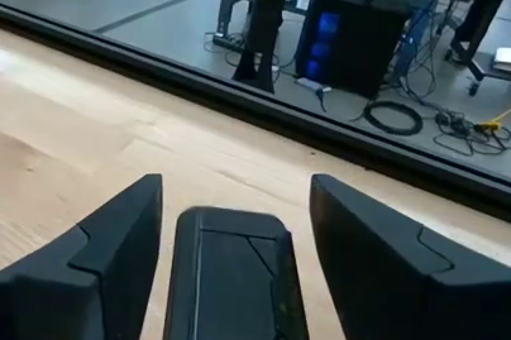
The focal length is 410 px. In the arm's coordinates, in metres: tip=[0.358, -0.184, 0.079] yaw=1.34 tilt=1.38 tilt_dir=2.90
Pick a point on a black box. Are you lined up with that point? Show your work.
Black box: at (232, 267)
Where the gripper would land if lowered vertically: (233, 216)
Error right in the picture ≈ -0.002 m
Error up in the picture ≈ -0.017 m
Picture right, in the arm's axes = (cos(yaw), sin(yaw)) = (cos(1.34), sin(1.34)) = (0.229, 0.973)
Picture up, in the arm's axes = (-sin(yaw), cos(yaw)) = (-0.973, 0.229)
Move = error right × picture right + error up × picture up = -0.002 × (0.229, 0.973) + (-0.017) × (-0.973, 0.229) = (0.016, -0.006) m
Target = tip + move = (0.358, -0.184) + (0.016, -0.006) = (0.374, -0.190) m
Distance to move = √(0.016² + (-0.006)²) = 0.017 m
Lined up (within 0.02 m)? 0.017 < 0.02, so yes
